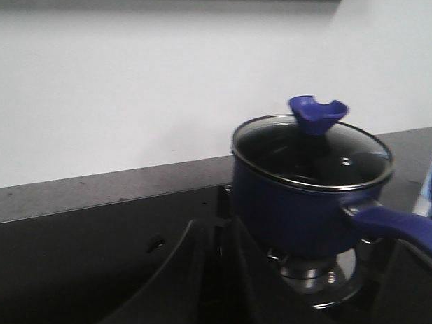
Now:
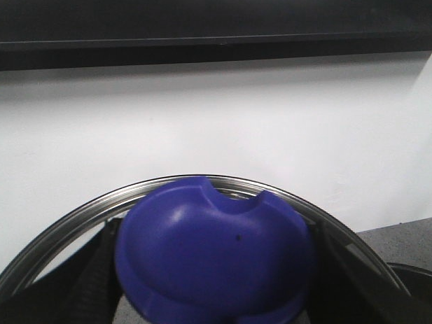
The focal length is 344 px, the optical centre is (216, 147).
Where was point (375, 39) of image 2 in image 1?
out of view
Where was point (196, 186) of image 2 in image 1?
moved
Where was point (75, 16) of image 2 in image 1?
out of view
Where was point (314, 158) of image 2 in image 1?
[253, 76]
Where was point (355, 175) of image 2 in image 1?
[286, 94]
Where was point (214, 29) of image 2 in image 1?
out of view
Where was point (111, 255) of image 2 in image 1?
on the gripper
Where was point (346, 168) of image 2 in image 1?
[279, 88]
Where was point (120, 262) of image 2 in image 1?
on the gripper
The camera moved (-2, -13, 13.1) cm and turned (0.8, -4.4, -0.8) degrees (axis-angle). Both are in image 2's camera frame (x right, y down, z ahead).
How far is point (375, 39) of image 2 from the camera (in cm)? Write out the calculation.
Match in image 1: out of view, so can't triangulate
Estimated depth ~ 34.2 cm
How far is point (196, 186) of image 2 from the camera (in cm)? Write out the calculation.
Match in image 1: it moved, so can't triangulate
Estimated depth ~ 12.7 cm
